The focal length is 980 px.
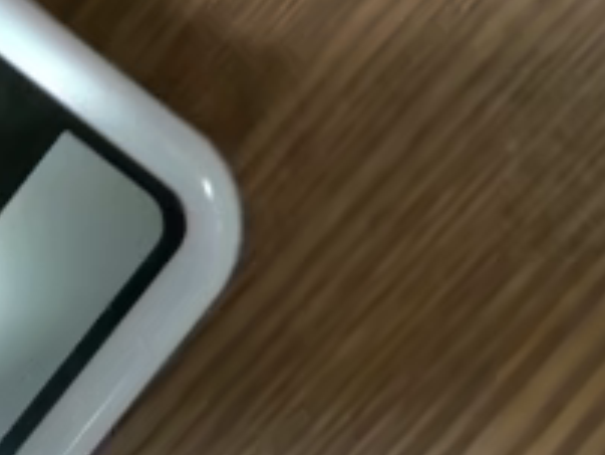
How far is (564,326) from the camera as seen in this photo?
4.76 inches

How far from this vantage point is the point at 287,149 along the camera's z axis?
0.12 m

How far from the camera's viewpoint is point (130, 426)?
0.12 meters

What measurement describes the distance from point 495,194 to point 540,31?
0.80 inches

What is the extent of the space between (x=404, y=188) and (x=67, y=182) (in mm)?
41

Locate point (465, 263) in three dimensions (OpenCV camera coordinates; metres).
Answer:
(0.020, 0.004, 0.120)

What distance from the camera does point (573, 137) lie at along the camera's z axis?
0.390 feet

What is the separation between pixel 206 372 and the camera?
0.400 ft

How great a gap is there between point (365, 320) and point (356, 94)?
28 millimetres

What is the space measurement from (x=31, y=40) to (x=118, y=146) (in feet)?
0.04

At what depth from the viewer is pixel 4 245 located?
10.2cm

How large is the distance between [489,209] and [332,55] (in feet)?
0.09

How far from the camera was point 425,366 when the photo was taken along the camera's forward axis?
0.399 ft

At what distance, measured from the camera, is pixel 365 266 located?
120mm

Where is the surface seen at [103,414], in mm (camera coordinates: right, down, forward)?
(-22, 21, 108)

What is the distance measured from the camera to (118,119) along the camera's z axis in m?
0.10

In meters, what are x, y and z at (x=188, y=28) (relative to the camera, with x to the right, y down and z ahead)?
(-0.014, -0.024, 0.118)
